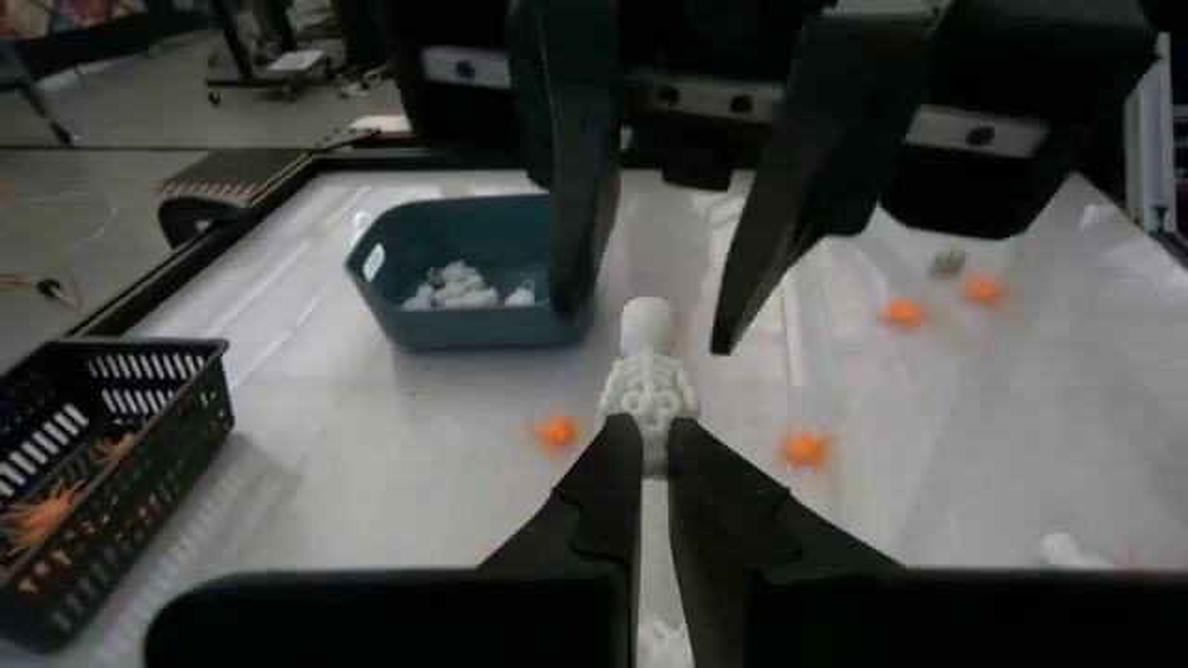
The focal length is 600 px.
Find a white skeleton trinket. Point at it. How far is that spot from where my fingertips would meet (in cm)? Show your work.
Where the fingertips would meet: pixel (655, 444), depth ≈ 11.0 cm
White skeleton trinket: pixel (646, 386), depth ≈ 11.4 cm
Ahead = object depth − fingertip depth = 11.4 − 11.0 = 0.4 cm
Right of the fingertips ≈ -0.1 cm
Down from the fingertips ≈ -1.0 cm
Distance = √(ahead² + right² + down²) = √(0.4² + (-0.1)² + (-1.0)²) = 1.1 cm
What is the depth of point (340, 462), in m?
0.313
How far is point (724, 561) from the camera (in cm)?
6.7
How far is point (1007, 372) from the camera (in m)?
0.327
